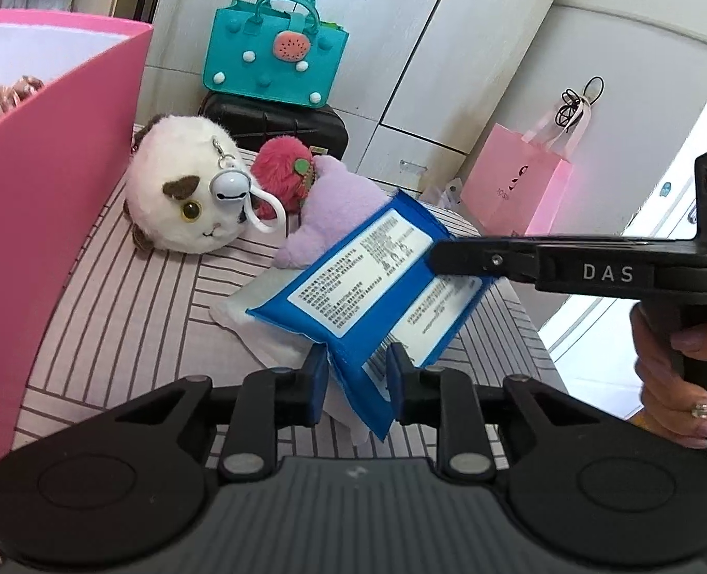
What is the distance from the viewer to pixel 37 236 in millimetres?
111

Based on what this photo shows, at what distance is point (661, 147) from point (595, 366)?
637mm

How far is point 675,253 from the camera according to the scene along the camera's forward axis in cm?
9.8

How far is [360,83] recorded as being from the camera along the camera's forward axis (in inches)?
36.31

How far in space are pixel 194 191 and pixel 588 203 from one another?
0.809 meters

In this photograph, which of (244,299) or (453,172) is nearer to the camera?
(244,299)

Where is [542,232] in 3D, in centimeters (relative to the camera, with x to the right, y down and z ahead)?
(43.2, -12.0, 80.0)

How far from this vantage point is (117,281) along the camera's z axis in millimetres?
173

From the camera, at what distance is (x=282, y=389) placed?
10.0 cm

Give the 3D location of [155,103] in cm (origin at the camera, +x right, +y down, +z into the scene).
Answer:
(-51.7, -46.9, 82.3)

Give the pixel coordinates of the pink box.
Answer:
(42,201)

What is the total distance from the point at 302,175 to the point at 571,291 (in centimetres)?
18.1

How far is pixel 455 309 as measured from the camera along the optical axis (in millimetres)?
179

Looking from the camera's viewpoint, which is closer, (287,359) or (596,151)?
(287,359)

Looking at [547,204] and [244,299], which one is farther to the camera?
[547,204]

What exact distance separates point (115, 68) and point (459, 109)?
3.530 ft

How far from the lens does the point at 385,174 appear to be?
1157 millimetres

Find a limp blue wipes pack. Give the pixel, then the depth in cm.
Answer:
[367,294], 16.9 cm

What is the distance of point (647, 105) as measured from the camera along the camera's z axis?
0.563 meters
